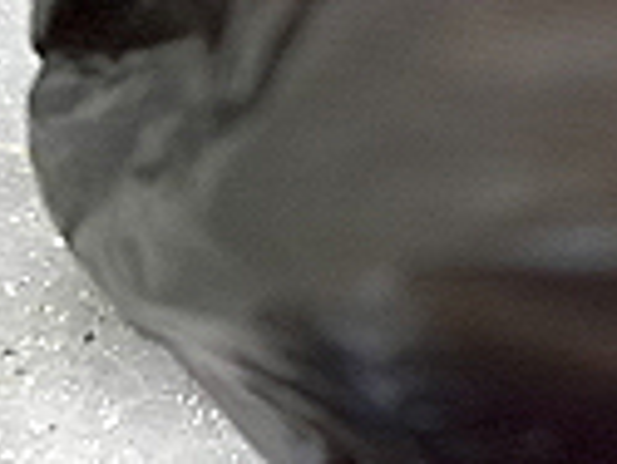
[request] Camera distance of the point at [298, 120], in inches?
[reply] about 3.9 in
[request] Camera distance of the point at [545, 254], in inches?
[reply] about 3.5 in
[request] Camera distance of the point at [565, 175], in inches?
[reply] about 3.3 in
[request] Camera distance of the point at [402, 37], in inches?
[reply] about 3.7 in
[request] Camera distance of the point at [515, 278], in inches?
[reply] about 3.5 in
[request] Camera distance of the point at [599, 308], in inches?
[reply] about 3.4 in
